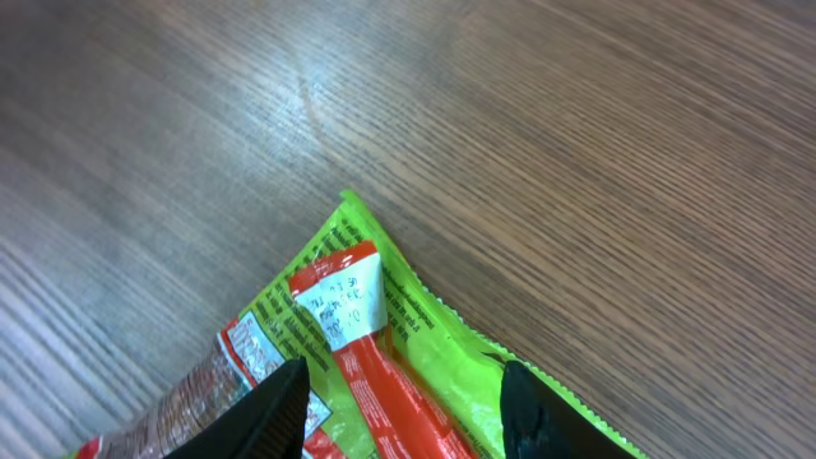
Should the TCP slide left or right to align with the green packet at pixel (273, 333)?
Answer: left
Forward gap along the tool axis between gripper tips and the green packet at pixel (273, 333)? (in cm) Just the number.
Answer: 4.6
